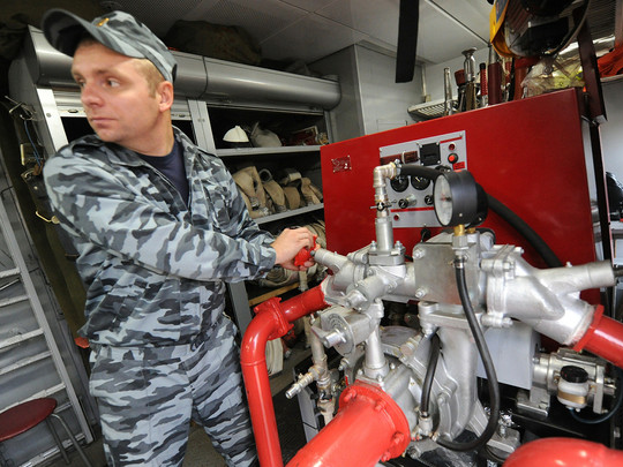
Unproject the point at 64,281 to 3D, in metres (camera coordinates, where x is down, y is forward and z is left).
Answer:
(0.32, 2.10, 1.59)

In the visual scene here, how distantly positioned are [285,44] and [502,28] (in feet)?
7.43

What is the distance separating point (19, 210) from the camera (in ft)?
7.09

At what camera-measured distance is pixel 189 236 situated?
0.86m

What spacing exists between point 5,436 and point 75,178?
5.37 feet

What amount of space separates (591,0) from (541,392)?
102 cm

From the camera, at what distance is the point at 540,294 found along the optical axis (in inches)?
22.2

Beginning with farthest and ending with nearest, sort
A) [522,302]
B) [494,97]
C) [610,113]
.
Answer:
[610,113] > [494,97] > [522,302]

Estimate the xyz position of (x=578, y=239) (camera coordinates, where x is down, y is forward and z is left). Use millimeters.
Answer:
(16, 801, -757)

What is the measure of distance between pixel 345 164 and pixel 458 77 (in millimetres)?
996

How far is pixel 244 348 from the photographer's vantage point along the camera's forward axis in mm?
1059

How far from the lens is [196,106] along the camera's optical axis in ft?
7.11

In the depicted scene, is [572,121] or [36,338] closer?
[572,121]

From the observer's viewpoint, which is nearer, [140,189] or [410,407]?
[410,407]

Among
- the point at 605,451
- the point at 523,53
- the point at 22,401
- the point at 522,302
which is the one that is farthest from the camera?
the point at 22,401

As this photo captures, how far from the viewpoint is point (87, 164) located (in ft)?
2.87

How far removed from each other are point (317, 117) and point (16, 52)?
2.23 meters

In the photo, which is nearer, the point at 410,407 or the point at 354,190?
the point at 410,407

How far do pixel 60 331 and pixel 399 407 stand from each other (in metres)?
2.53

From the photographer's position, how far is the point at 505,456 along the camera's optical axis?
2.47ft

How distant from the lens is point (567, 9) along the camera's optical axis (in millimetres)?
789

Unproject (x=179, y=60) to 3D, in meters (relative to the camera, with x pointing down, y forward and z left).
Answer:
(-1.07, 1.95, 0.81)

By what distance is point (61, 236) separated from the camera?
1732mm
